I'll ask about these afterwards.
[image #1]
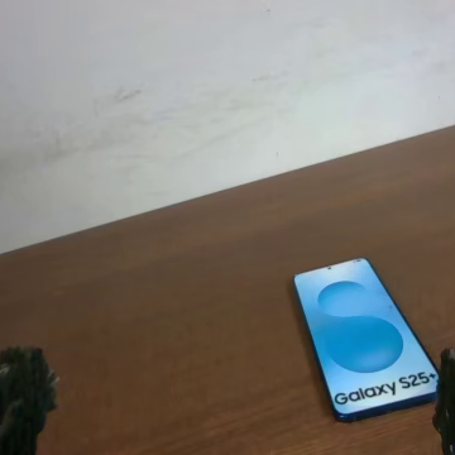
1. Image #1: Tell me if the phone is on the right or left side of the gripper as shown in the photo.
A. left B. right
B
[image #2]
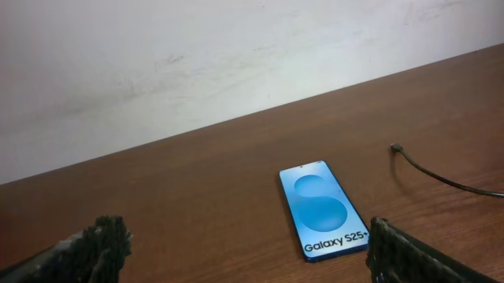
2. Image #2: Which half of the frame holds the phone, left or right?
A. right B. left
A
